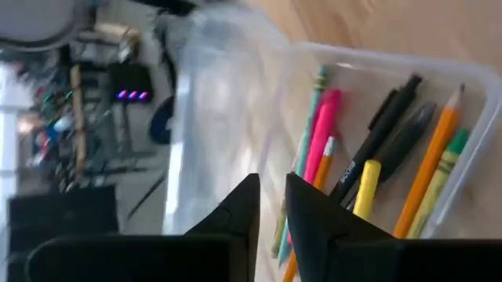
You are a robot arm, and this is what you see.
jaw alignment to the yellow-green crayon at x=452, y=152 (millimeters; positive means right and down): (93, -6)
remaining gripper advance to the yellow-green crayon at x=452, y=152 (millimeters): 25
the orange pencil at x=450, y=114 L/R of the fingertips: right
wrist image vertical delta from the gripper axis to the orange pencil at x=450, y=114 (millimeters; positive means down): -24
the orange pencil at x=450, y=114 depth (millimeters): 133
